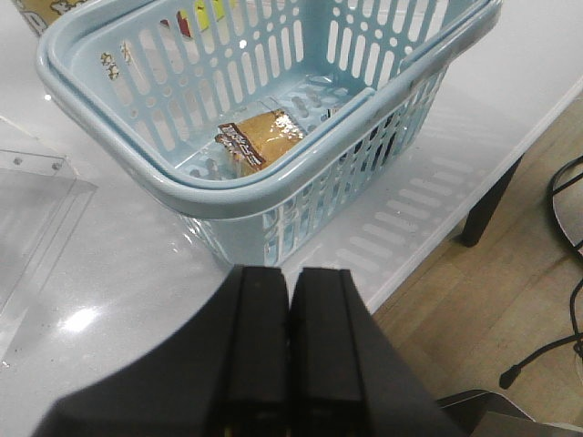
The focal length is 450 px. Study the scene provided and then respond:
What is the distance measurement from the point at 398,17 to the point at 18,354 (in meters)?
0.455

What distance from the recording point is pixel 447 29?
310 millimetres

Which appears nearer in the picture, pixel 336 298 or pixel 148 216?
pixel 336 298

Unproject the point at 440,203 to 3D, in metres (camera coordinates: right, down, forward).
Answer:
(0.149, 0.005, 0.452)

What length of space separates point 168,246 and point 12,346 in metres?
0.152

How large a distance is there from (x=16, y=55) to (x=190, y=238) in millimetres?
393

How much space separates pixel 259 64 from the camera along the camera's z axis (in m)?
0.490

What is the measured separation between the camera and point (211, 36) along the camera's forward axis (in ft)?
1.382

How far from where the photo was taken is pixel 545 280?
4.165 feet

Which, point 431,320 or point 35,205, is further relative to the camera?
point 431,320

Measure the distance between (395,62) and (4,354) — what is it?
1.473 feet

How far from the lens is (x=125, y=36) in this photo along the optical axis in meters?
0.361

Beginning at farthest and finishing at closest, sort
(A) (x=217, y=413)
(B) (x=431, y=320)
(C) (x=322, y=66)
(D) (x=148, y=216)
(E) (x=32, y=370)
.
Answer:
1. (B) (x=431, y=320)
2. (C) (x=322, y=66)
3. (D) (x=148, y=216)
4. (E) (x=32, y=370)
5. (A) (x=217, y=413)

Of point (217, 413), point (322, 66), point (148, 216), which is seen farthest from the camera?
point (322, 66)

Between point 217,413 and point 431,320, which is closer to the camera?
point 217,413

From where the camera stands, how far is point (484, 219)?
1224 mm

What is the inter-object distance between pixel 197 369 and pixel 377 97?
233 mm

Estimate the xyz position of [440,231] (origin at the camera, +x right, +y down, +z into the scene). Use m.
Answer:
(0.143, 0.032, 0.434)

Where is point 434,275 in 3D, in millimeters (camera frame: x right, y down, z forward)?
(407, 222, 1288)

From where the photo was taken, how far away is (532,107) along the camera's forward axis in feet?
1.705

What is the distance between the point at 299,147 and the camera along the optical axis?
0.258 meters

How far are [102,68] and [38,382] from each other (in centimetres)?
26.0

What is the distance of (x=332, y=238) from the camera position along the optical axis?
43.3cm
